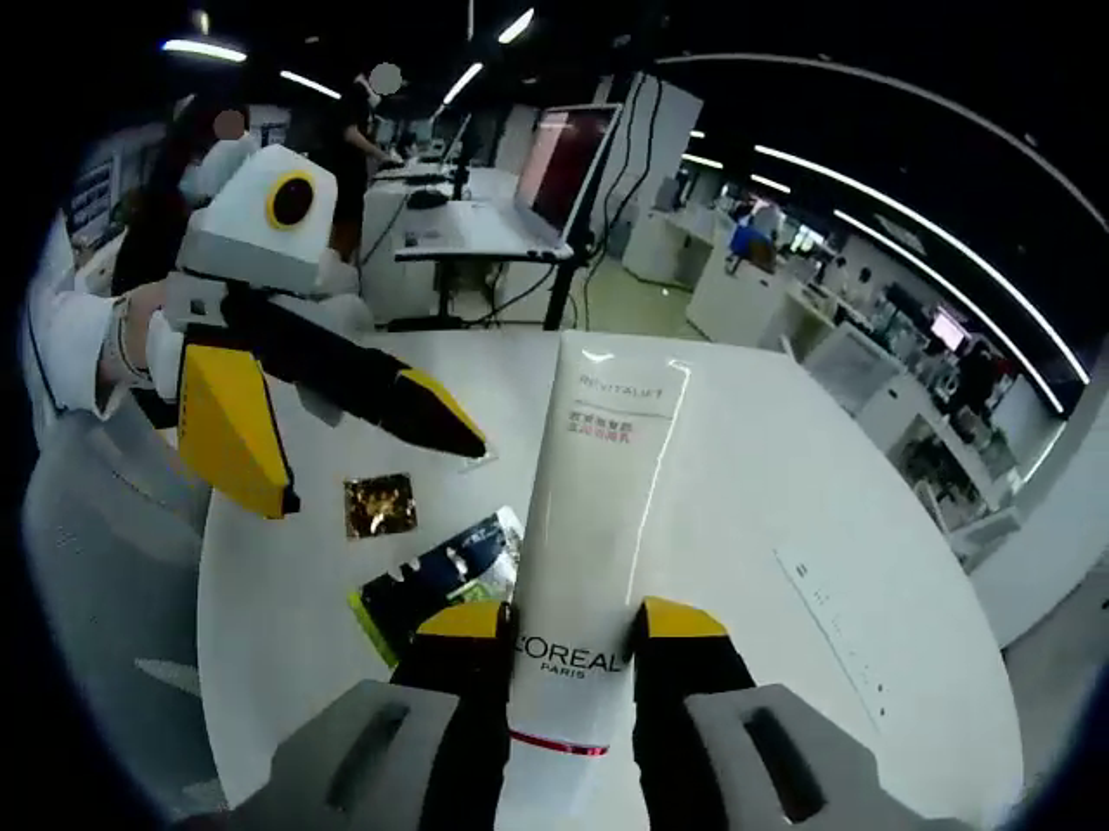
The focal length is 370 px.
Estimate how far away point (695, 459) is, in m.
0.445
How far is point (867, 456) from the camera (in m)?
0.634
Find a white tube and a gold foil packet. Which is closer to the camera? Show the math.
White tube: at (614, 407), depth ≈ 12.7 cm
Gold foil packet: at (378, 502), depth ≈ 28.2 cm
Depths: 12.7 < 28.2
Closer to the camera: white tube
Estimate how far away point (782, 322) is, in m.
2.151
